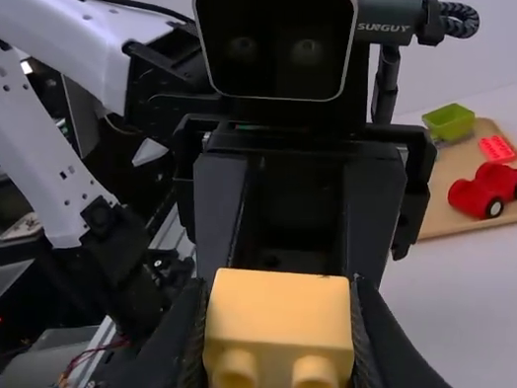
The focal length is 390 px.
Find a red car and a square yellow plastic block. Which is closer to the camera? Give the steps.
Red car: pixel (512, 183), depth ≈ 46.9 cm
Square yellow plastic block: pixel (277, 333), depth ≈ 7.4 cm
Comparison: 7.4 < 46.9
Answer: square yellow plastic block
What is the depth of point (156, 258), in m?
0.563
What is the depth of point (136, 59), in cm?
22.2
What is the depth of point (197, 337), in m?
0.065
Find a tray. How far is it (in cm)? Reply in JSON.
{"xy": [458, 162], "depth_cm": 58.9}
